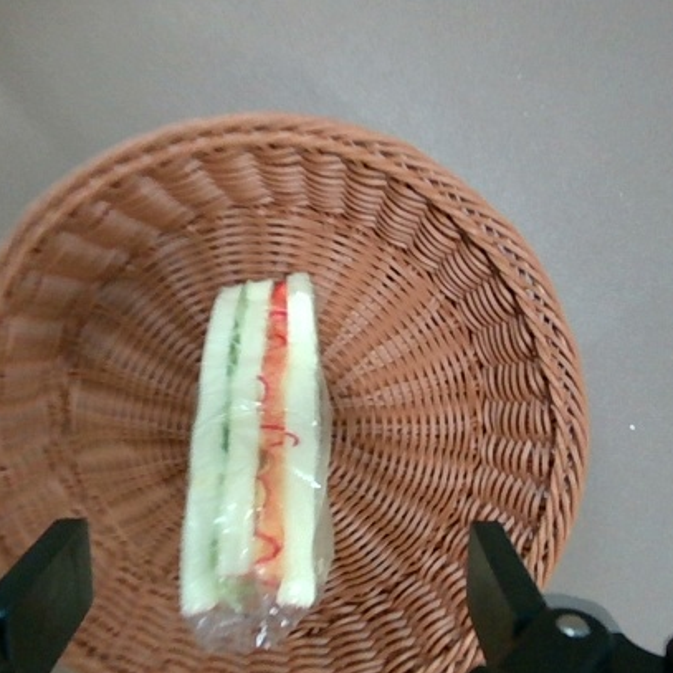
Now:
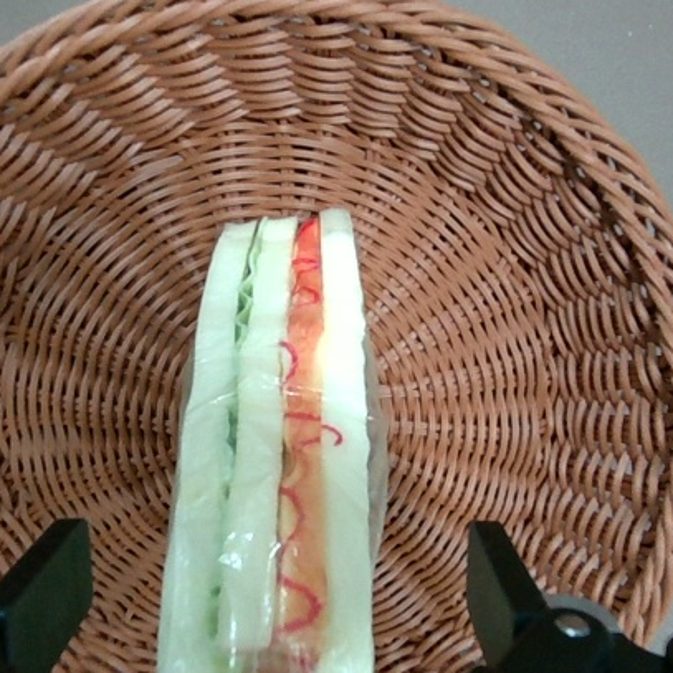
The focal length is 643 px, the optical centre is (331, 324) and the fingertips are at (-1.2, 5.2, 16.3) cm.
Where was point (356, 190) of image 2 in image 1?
[317, 254]
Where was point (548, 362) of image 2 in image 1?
[475, 373]
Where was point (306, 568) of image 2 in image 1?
[271, 525]
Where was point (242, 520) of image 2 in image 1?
[229, 496]
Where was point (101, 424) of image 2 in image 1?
[142, 436]
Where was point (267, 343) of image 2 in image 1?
[248, 377]
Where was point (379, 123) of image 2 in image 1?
[330, 204]
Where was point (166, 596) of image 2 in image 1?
[183, 546]
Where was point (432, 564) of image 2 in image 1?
[395, 530]
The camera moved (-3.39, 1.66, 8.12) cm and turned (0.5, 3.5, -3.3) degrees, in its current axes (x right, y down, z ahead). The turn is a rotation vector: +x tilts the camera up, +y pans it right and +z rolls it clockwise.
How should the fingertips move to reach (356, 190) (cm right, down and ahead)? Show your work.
Match in image 1: (317, 254)
Lens distortion: small
Corrected for the turn = (317, 254) rotated by (-0.5, -3.5, 3.3) degrees = (282, 258)
Disparity in x = 282 - 356 = -74 px
Pixels from centre = 282 - 331 = -49 px
Depth = (focal length · move right - pixels from centre · move ahead) / disparity = (643 · (-3.39) - (-49) · 8.12) / (-74) = (-2179.77 - (-397.88)) / (-74) = -1781.89 / (-74) = 24.1 cm
Right of the camera = (x - centre x) · depth / focal length = (356 - 331) · 24.1 / 643 = 0.9 cm
Down from the camera = (y - centre y) · depth / focal length = (190 - 324) · 24.1 / 643 = -5.0 cm
From the fingertips = (right, down, depth) - fingertips = (0.9, -5.0, 24.1) - (-1.2, 5.2, 16.3) = (2.1, -10.2, 7.8) cm
Would the fingertips close on that exact spot? no
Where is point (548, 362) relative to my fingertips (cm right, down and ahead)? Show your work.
Match in image 1: (475, 373)
Lens distortion: small
Corrected for the turn = (475, 373) rotated by (-0.5, -3.5, 3.3) degrees = (431, 385)
Disparity in x = 431 - 548 = -117 px
Pixels from centre = 431 - 331 = 100 px
Depth = (focal length · move right - pixels from centre · move ahead) / disparity = (643 · (-3.39) - 100 · 8.12) / (-117) = (-2179.77 - 812) / (-117) = -2991.77 / (-117) = 25.6 cm
Right of the camera = (x - centre x) · depth / focal length = (548 - 331) · 25.6 / 643 = 8.6 cm
Down from the camera = (y - centre y) · depth / focal length = (362 - 324) · 25.6 / 643 = 1.5 cm
From the fingertips = (right, down, depth) - fingertips = (8.6, 1.5, 25.6) - (-1.2, 5.2, 16.3) = (9.8, -3.7, 9.3) cm
Would the fingertips close on that exact spot? no
